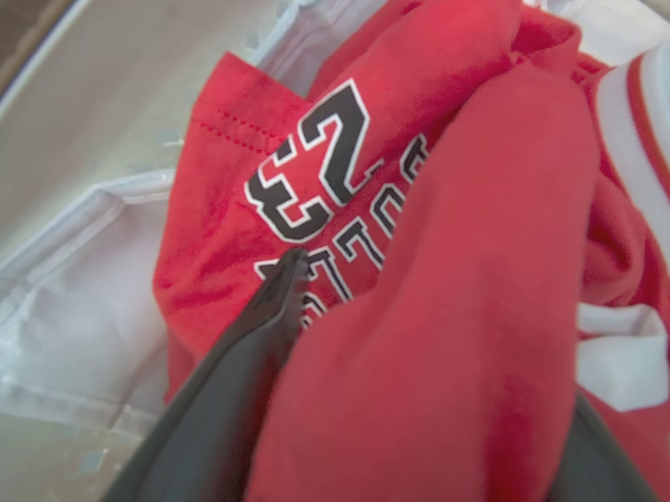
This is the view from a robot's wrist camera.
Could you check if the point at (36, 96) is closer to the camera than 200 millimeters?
No.
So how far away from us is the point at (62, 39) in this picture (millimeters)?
Around 239 millimeters.
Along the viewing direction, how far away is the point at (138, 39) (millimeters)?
The point at (138, 39) sits about 232 millimeters away.
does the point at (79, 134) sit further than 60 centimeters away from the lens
No.
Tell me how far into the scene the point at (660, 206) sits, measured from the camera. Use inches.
It's about 3.6 inches away.
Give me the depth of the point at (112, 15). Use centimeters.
The camera is 23.2 centimeters from the point at (112, 15).
